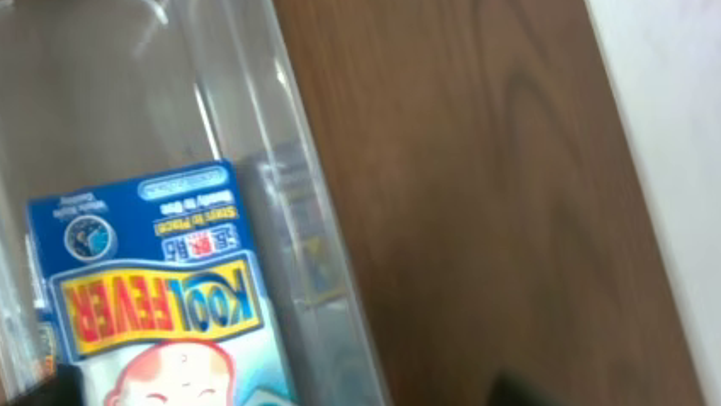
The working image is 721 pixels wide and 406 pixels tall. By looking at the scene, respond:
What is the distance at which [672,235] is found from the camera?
47.4 cm

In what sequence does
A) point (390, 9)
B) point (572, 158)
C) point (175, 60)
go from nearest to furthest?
point (175, 60) < point (390, 9) < point (572, 158)

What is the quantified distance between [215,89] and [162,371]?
0.158 metres

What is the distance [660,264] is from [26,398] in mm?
529

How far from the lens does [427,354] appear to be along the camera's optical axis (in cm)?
37.2

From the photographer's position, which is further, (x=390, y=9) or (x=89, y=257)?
(x=390, y=9)

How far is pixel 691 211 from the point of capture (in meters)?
0.456

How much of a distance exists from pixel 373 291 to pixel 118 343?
0.540 ft

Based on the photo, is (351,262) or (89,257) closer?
(89,257)

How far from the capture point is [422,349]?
0.371m

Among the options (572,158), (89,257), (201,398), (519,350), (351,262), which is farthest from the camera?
(572,158)

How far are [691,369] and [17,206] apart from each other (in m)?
0.540

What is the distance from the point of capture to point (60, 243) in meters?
0.235

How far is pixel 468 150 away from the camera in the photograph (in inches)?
16.18

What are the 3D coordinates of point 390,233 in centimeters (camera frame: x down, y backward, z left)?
(2.0, -36.8, -1.8)

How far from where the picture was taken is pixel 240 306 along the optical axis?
0.904 ft

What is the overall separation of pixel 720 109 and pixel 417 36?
218 millimetres

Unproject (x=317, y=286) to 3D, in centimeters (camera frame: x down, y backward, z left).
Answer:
(3.7, -24.4, 2.0)

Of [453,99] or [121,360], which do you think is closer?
[121,360]

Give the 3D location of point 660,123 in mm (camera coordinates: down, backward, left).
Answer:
(-61, -458, -228)

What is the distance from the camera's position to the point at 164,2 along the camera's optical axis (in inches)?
11.98

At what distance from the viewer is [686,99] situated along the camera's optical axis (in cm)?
43.9

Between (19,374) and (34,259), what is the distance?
0.062m
